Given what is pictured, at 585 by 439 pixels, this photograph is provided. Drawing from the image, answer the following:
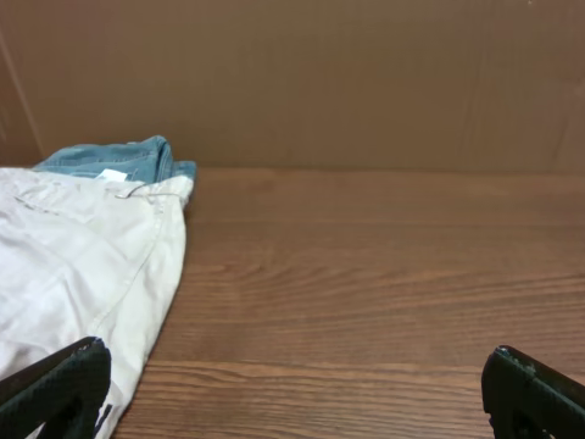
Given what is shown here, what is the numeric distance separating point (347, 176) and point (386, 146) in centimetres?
7.5

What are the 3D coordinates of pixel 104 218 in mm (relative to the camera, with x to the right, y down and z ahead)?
(-198, -1, 419)

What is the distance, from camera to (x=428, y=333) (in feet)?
1.079

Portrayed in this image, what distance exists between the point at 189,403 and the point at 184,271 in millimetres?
154

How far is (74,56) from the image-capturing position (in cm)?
57.6

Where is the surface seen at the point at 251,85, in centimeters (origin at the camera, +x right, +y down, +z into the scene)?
(-5.9, -19.3, 57.3)

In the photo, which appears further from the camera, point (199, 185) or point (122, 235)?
point (199, 185)

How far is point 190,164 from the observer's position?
23.53 inches

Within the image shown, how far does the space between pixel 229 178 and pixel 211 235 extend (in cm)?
15.9

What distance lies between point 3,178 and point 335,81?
43.0 centimetres

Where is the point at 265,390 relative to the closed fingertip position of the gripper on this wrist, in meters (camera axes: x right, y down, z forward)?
(-0.021, 0.089, 0.188)

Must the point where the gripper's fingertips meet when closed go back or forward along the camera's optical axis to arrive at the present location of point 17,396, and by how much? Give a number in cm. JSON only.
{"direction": "back", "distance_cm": 2.9}

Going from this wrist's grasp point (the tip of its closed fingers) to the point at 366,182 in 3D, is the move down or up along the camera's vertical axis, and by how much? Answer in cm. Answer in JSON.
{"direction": "up", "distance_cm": 8.9}

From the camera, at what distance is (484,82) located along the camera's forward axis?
21.47 inches

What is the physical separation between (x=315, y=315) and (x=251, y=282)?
0.250ft

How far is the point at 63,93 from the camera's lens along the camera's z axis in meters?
0.607

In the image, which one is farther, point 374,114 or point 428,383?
point 374,114

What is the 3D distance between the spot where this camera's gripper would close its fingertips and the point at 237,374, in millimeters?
221

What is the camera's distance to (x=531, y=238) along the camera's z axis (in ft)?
1.485

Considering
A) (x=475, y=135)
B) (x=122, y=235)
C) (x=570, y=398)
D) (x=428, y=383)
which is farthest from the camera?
(x=475, y=135)

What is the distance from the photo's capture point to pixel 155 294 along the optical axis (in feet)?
1.156

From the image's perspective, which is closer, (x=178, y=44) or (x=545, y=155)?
(x=178, y=44)

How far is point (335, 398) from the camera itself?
27.8 cm

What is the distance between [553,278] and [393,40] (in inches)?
13.93

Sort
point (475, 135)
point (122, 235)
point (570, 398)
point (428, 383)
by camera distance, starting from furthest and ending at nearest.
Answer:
point (475, 135)
point (122, 235)
point (428, 383)
point (570, 398)

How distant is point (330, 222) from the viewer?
19.19 inches

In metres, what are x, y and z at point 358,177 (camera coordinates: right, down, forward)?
(0.101, -0.064, 0.601)
